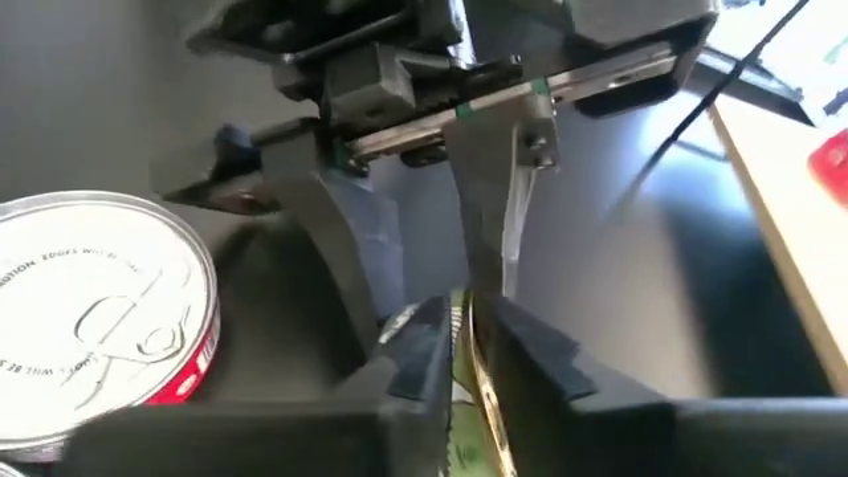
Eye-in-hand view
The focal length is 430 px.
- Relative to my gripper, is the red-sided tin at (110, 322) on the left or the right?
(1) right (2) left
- 2
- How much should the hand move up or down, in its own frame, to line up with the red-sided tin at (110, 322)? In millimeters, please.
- 17 millimeters down
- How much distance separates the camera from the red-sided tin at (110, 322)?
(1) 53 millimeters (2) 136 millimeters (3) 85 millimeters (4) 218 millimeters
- 2
